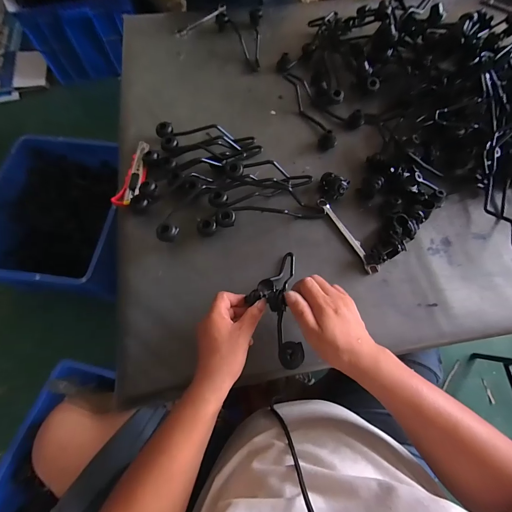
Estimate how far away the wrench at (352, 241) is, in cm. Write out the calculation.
Edge pixels: (318, 201), (376, 273)
True size across the line of sight: about 16.8 cm
Size in pixels = sqrt((376 - 318)^2 + (273 - 201)^2) = 92 px
Focal length: about 280 px
Depth = focal length * true size / size in pixels = 280 * 16.8 / 92 = 51.1 cm
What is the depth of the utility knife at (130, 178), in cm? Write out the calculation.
Edge pixels: (148, 143), (117, 206)
True size across the line of sight: about 13.4 cm
Size in pixels = sqrt((148 - 117)^2 + (206 - 143)^2) = 70 px
Depth = focal length * true size / size in pixels = 280 * 13.4 / 70 = 53.6 cm
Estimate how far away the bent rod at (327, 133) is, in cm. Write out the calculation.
Edge pixels: (279, 57), (330, 148)
True size across the line of sight: about 22.4 cm
Size in pixels = sqrt((330 - 279)^2 + (148 - 57)^2) = 104 px
Depth = focal length * true size / size in pixels = 280 * 22.4 / 104 = 60.3 cm
